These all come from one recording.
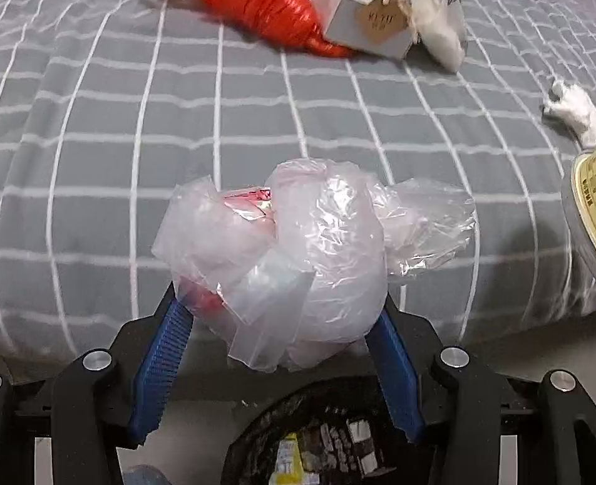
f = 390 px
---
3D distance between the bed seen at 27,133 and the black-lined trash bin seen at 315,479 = 64.0cm
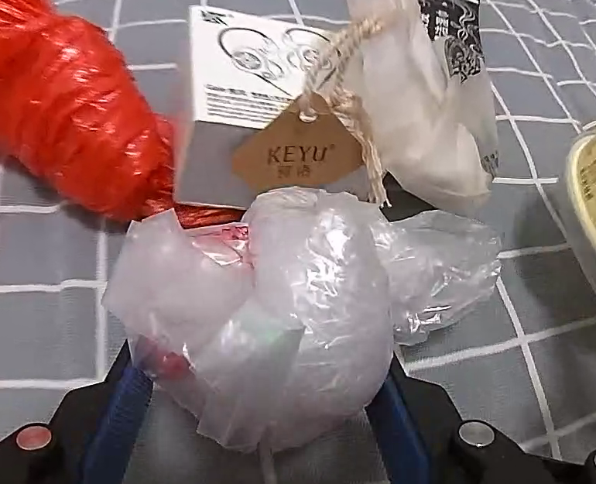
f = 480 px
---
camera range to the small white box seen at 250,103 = 14.1cm
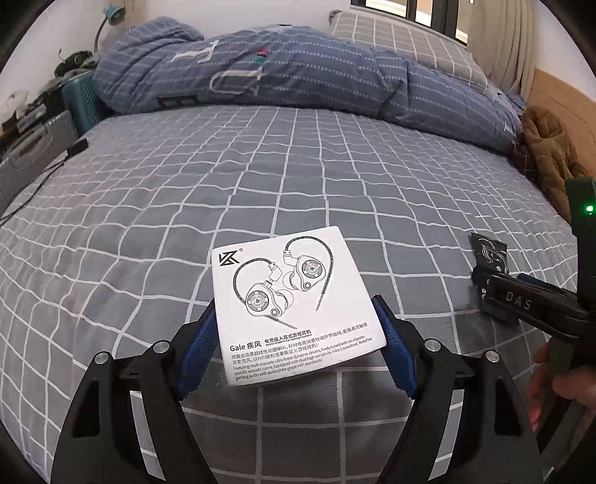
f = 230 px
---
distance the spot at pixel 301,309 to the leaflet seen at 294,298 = 0.6cm
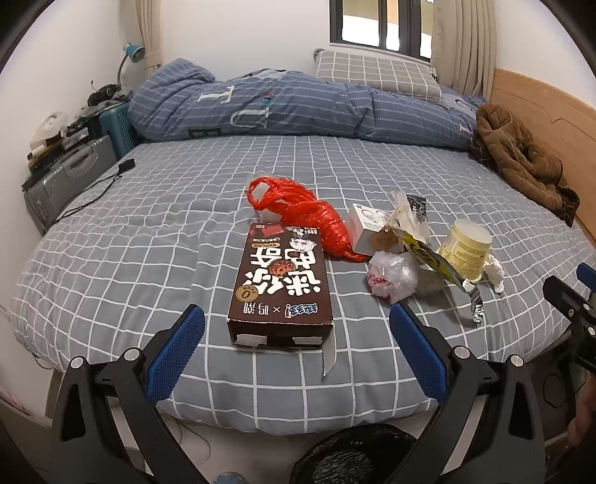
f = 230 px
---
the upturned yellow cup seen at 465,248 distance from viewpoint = 24.2cm
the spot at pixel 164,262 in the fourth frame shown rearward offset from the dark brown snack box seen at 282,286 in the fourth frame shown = 8.2cm
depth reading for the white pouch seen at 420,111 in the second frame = 14.5cm
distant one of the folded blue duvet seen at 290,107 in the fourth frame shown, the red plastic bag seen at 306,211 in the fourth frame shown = The folded blue duvet
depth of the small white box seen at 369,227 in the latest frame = 28.6cm
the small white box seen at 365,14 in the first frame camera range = 23.9cm
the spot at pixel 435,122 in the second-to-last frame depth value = 51.3cm
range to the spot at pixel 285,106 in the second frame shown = 13.4cm
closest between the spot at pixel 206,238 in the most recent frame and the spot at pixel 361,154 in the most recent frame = The spot at pixel 206,238 in the most recent frame
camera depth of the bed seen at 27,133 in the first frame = 19.2cm
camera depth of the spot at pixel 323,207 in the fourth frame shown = 31.6cm
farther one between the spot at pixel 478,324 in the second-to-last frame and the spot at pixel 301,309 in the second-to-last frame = The spot at pixel 478,324 in the second-to-last frame
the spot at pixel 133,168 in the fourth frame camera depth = 63.4cm
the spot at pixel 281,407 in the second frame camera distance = 8.0cm
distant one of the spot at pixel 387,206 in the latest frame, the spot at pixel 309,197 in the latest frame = The spot at pixel 387,206 in the latest frame
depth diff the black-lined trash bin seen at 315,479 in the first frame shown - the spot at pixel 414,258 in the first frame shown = 45.4cm
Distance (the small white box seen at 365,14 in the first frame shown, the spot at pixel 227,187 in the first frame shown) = 16.4cm
